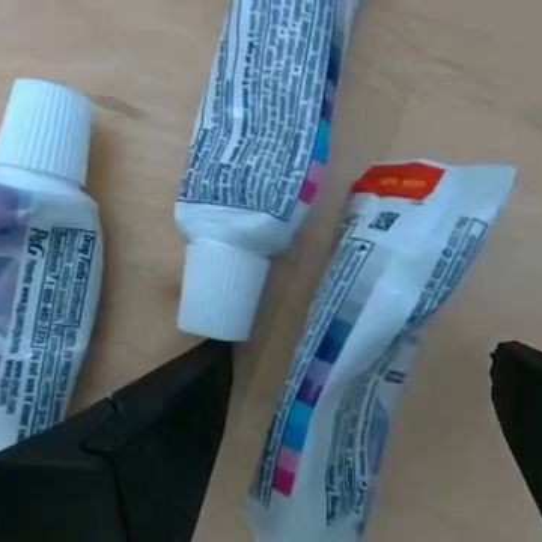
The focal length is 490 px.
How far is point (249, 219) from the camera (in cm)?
8.3
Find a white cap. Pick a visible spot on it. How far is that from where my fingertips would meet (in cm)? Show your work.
Where the fingertips would meet: at (356, 357), depth ≈ 10.9 cm
White cap: at (41, 145), depth ≈ 8.7 cm
Forward = object depth - fingertip depth = 8.7 - 10.9 = -2.2 cm
Right of the fingertips ≈ -5.9 cm
Down from the fingertips ≈ -4.2 cm
Distance = √(forward² + right² + down²) = √((-2.2)² + (-5.9)² + (-4.2)²) = 7.6 cm
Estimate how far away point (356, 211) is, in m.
0.092
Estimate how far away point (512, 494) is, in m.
0.095
